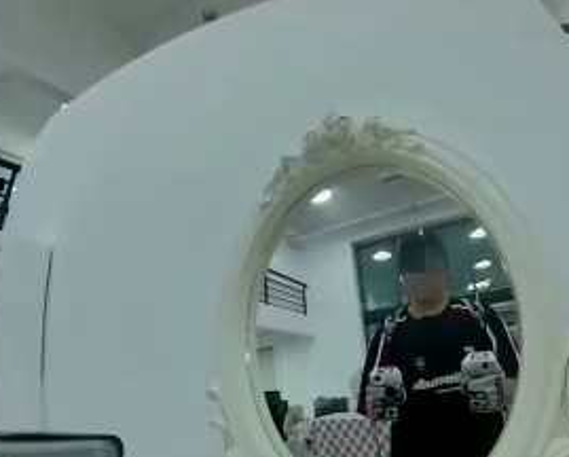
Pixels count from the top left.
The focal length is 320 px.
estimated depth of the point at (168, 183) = 0.866 m
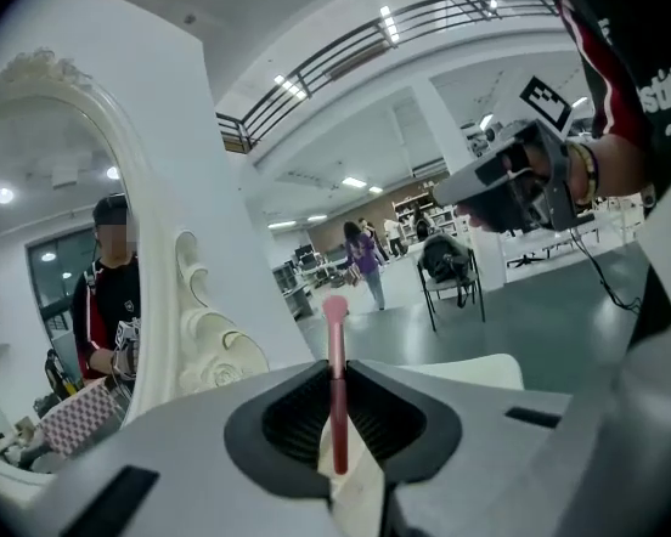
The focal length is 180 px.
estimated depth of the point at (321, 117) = 1.876 m
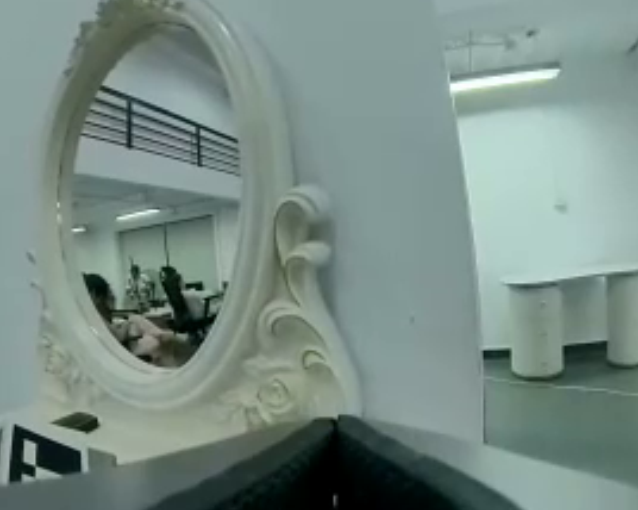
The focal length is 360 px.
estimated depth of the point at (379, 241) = 0.410 m
